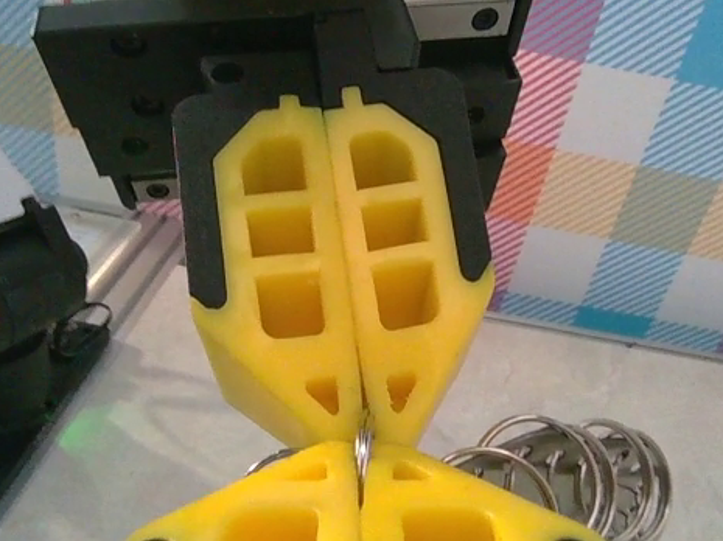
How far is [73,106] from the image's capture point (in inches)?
4.73

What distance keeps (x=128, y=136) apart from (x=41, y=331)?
0.303 meters

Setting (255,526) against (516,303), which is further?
(516,303)

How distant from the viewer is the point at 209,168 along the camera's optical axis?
0.101 meters

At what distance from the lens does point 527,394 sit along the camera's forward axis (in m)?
0.531

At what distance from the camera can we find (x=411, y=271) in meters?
0.102

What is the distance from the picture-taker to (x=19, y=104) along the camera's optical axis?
624 mm

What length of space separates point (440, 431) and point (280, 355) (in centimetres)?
40.2

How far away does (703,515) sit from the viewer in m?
0.449

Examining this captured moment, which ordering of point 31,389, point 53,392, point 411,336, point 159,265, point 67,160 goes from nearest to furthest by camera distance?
point 411,336
point 31,389
point 53,392
point 159,265
point 67,160

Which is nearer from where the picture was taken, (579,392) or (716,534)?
(716,534)

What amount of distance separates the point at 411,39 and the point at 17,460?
0.382 metres

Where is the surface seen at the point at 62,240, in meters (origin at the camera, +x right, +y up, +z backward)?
(-0.178, 0.018, -0.360)

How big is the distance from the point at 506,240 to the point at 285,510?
2.048 feet

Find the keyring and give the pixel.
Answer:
(363,440)

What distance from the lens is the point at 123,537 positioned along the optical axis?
1.167ft

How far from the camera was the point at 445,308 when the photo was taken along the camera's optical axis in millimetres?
100

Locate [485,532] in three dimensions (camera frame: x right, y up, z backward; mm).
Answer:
(14, -30, -72)
